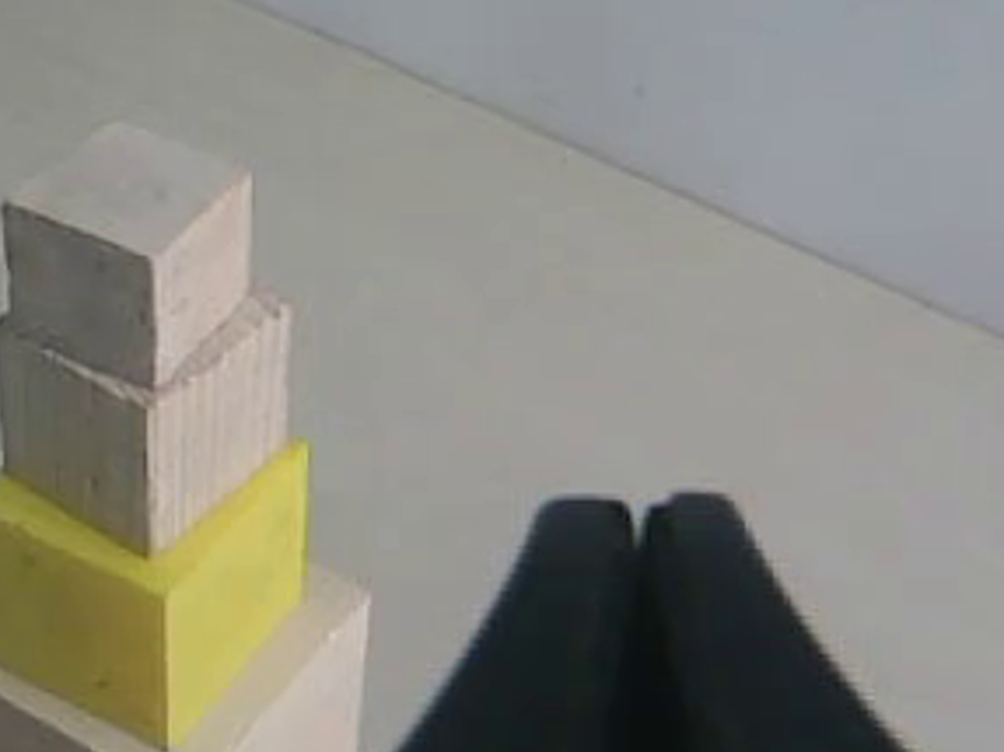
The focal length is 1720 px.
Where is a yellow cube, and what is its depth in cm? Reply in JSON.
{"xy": [138, 634], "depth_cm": 42.2}
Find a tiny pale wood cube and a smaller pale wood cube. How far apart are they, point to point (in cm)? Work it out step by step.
Tiny pale wood cube: pixel (138, 459), depth: about 40.1 cm
Smaller pale wood cube: pixel (120, 239), depth: about 37.6 cm
Offset across the image: about 5.2 cm
Depth offset = 40.1 - 37.6 = 2.5 cm
Straight-line distance = sqrt(offset across the image^2 + depth offset^2) = sqrt(5.2^2 + 2.5^2) = 5.8 cm
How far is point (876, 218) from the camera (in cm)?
76.5
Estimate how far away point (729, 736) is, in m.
0.09
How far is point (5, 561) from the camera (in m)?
0.43
